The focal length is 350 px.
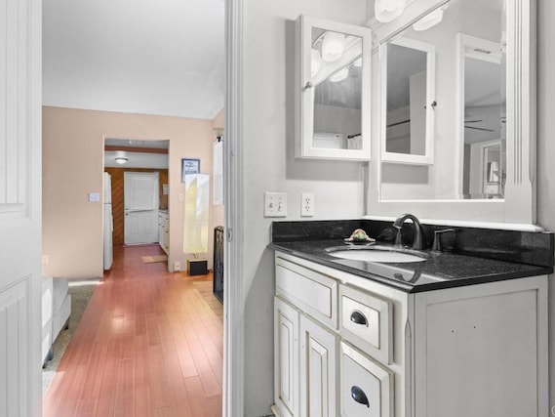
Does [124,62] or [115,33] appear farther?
[124,62]

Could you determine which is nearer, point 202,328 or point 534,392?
point 534,392

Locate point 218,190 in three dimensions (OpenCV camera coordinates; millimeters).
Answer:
(-883, -266, 5304)

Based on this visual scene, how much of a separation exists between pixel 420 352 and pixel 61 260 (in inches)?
211

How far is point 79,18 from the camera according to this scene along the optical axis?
263cm

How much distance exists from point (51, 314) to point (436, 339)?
101 inches

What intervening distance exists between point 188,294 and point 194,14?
300cm

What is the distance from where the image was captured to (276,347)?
5.41 feet

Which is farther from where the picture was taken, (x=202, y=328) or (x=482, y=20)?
(x=202, y=328)

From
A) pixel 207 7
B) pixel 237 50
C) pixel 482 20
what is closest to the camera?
pixel 482 20

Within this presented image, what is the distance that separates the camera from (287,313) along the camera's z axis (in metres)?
1.53

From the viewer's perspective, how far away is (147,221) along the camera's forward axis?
32.0 ft

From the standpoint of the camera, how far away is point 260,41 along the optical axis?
169cm

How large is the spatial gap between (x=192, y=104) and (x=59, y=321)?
10.4 feet

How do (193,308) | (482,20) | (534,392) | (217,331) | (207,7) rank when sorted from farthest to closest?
(193,308) → (217,331) → (207,7) → (482,20) → (534,392)

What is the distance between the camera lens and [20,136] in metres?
1.10

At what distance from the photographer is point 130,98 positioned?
4586mm

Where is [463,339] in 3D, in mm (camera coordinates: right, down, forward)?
(495, 347, 910)

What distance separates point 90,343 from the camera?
278cm

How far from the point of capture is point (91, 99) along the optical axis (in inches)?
181

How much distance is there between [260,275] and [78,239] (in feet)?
14.2

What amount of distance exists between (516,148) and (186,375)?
2.18 meters

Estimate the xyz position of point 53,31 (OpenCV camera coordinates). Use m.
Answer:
(-1.80, -1.42, 2.85)
